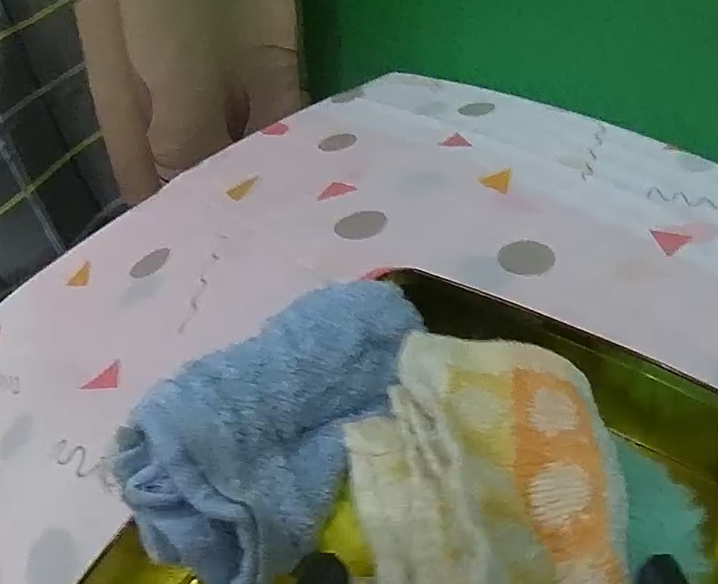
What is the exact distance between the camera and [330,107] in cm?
52.6

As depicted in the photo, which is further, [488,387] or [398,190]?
[398,190]

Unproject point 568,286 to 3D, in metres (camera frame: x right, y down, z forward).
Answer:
(0.106, -0.005, 0.273)

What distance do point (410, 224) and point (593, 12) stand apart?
24.3 cm

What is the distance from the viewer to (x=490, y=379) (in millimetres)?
141

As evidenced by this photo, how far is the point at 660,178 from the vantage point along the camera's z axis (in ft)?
1.114

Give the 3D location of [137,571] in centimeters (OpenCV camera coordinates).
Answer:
(-8.1, 8.9, 16.5)

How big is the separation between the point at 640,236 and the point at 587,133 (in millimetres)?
143

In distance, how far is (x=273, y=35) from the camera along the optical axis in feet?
1.947

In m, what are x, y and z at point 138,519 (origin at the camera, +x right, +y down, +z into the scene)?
(-0.070, 0.063, 0.150)

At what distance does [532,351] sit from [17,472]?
270 mm

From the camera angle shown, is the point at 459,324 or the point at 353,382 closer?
the point at 353,382

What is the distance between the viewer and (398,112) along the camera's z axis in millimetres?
487

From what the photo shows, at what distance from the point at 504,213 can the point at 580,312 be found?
9.7 cm

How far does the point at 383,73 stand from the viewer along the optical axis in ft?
2.042

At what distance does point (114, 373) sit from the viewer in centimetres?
29.2

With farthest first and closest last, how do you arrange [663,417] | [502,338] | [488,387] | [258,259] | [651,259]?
1. [258,259]
2. [651,259]
3. [502,338]
4. [663,417]
5. [488,387]

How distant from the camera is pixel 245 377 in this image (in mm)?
161

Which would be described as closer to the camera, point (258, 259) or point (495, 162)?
point (258, 259)

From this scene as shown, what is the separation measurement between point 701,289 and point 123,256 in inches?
15.03

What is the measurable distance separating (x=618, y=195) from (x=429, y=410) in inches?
10.35

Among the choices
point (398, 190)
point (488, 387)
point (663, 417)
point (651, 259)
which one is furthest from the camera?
point (398, 190)

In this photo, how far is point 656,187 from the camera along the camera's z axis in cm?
33.2
